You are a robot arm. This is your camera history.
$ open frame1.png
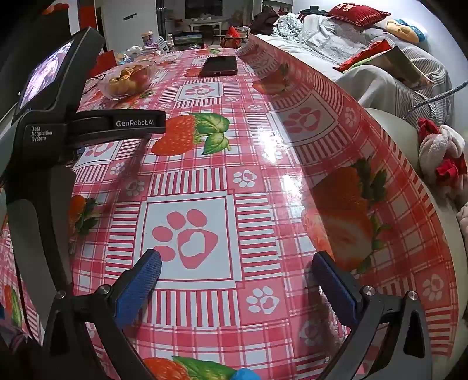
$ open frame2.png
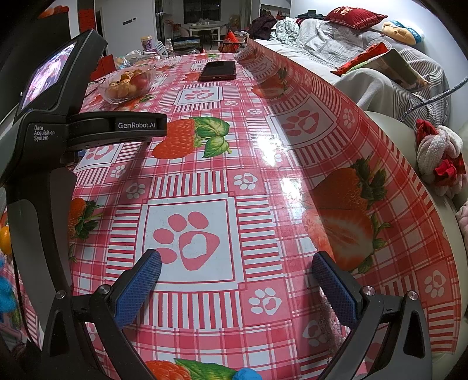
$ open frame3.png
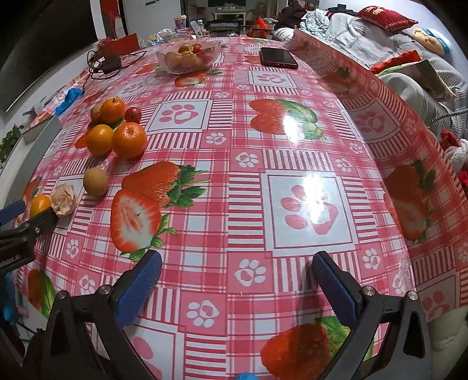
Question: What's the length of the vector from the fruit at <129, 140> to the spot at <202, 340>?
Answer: 16.7 cm

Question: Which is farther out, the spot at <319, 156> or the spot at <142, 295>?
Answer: the spot at <319, 156>

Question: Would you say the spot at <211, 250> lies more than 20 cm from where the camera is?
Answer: no

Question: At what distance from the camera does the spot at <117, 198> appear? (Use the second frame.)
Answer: 13.8 cm

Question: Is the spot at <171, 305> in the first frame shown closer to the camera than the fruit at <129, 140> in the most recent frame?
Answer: yes

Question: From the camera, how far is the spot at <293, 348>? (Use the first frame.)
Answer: 7.6 cm

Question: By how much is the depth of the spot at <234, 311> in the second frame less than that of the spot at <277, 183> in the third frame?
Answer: 5.1 cm

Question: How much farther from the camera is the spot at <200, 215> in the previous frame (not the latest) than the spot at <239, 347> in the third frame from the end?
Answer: 5.2 cm

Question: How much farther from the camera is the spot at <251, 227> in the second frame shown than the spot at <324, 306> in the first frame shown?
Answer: 3.4 cm

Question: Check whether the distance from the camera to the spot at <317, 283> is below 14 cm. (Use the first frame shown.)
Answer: yes

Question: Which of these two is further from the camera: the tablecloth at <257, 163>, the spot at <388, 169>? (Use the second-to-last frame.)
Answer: the tablecloth at <257, 163>

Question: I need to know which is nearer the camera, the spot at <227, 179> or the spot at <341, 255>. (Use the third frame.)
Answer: the spot at <341, 255>

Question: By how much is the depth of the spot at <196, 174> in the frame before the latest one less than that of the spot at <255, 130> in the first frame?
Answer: 3.1 cm

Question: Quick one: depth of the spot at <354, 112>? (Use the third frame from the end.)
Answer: 11.3 cm

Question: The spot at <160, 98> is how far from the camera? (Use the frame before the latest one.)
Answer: 25.1 cm

